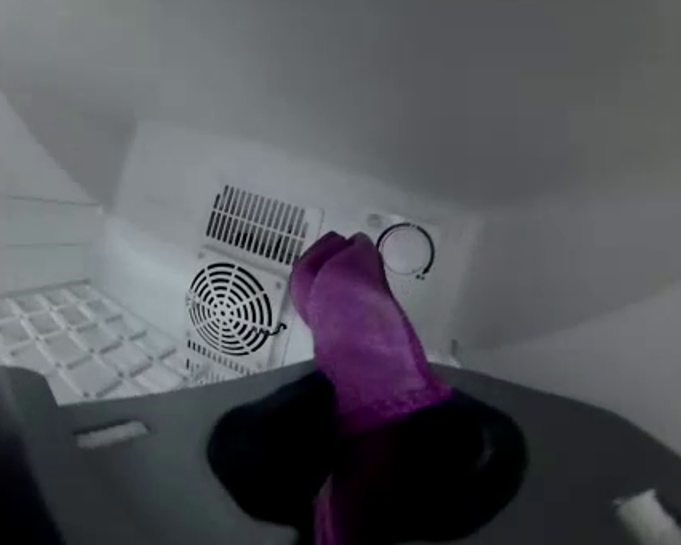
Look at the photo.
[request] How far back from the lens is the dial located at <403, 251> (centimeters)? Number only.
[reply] 17.6
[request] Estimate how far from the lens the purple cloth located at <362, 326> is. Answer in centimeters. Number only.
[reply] 9.3
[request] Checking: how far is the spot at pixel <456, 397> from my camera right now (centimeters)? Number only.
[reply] 7.0
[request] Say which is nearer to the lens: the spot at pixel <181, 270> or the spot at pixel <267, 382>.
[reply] spot at pixel <267, 382>
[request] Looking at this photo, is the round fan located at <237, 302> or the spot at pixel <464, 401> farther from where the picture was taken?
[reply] round fan located at <237, 302>
